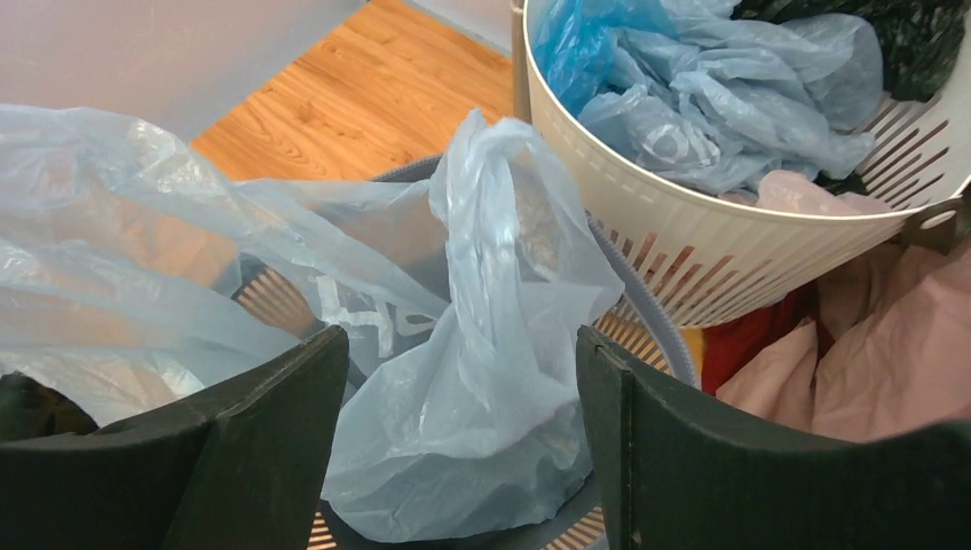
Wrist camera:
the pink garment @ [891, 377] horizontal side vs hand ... right
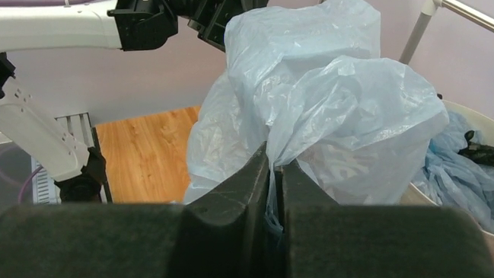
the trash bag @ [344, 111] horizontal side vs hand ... right
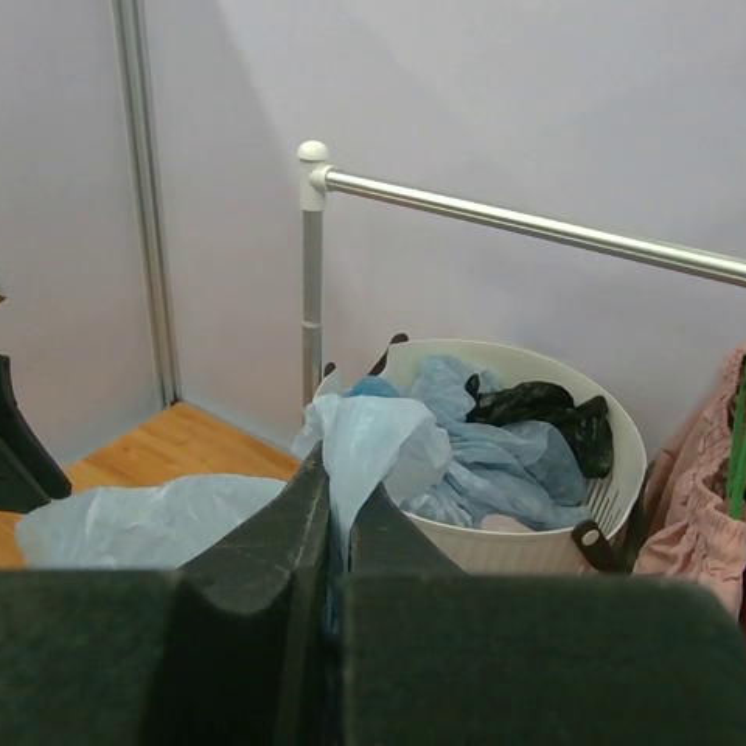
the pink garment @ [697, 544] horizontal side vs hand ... right
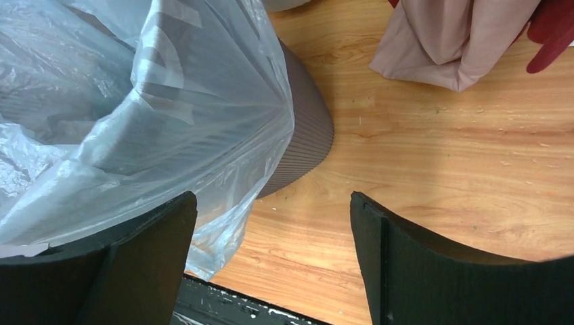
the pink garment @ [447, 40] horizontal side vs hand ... right
